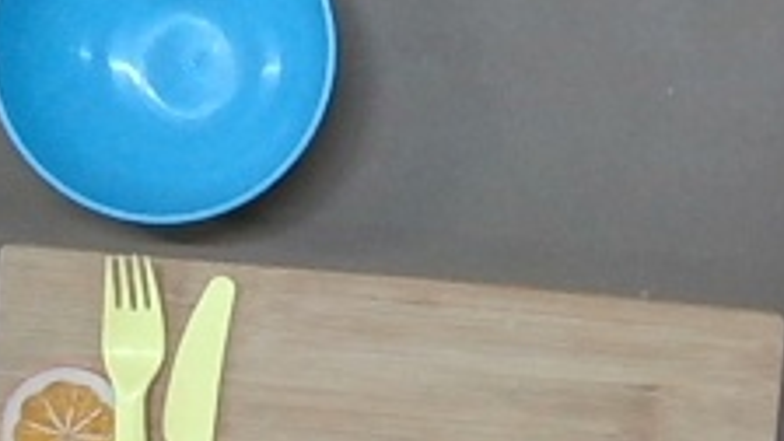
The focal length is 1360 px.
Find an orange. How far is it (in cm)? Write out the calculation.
Position in the image: (61, 407)
Edges: (5, 437), (110, 437)
Size in the image = 110 - 5 = 105 px
True size ≈ 4.5 cm
Distance = focal length × true size / size in the image = 1360 × 4.5 / 105 = 58.3 cm
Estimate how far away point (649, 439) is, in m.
0.57
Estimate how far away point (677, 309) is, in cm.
56.8
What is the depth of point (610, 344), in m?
0.57
